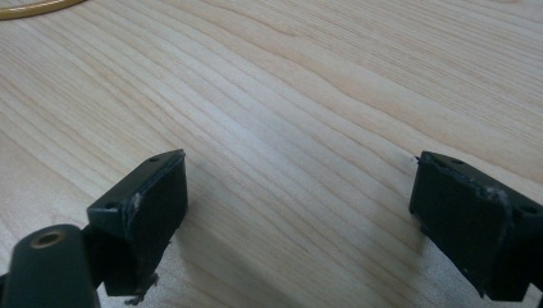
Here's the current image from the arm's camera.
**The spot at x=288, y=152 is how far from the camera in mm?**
114mm

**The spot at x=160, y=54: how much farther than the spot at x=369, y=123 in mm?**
20mm

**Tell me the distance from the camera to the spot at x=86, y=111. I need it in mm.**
124mm

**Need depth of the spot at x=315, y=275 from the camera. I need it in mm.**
93mm

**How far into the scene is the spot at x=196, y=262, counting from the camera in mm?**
95mm

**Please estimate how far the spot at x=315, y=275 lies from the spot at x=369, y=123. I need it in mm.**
66mm

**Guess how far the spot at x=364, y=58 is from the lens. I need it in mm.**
137mm

